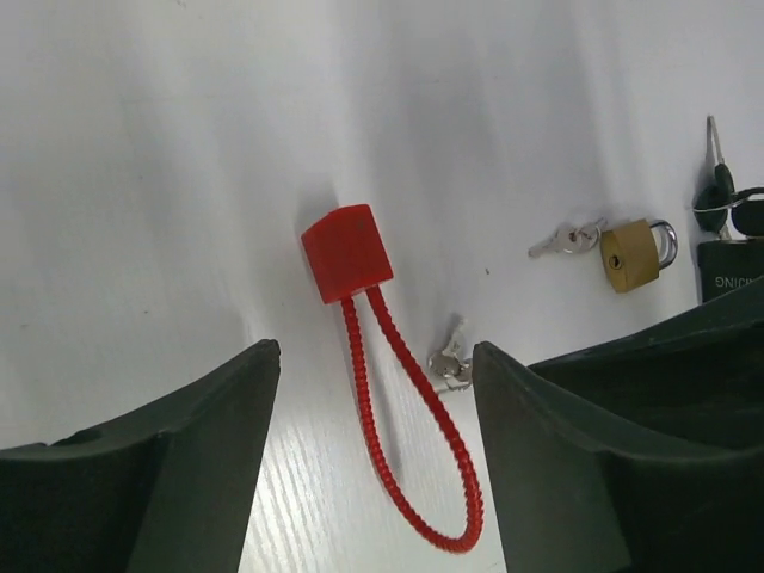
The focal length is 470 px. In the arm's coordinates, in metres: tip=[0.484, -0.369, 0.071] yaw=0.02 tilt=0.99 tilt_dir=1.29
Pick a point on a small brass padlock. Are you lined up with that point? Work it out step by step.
Small brass padlock: at (633, 262)
Spot straight below the gripper: (325, 342)
Gap right in the picture ~ 0.172 m
Gap up in the picture ~ 0.042 m
Picture right, in the arm's axes = (cos(yaw), sin(yaw)) = (cos(0.02), sin(0.02)) = (1.000, 0.020)
Picture up, in the arm's axes = (-sin(yaw), cos(yaw)) = (-0.020, 1.000)
Move = gap right * picture right + gap up * picture up = 0.172 * (1.000, 0.020) + 0.042 * (-0.020, 1.000) = (0.171, 0.045) m
Goal = tip + move = (0.484, -0.369) + (0.171, 0.045) = (0.655, -0.324) m
Distance to move = sqrt(0.171**2 + 0.045**2) = 0.177 m
Lined up (within 0.02 m)? 0.177 >= 0.02, so no
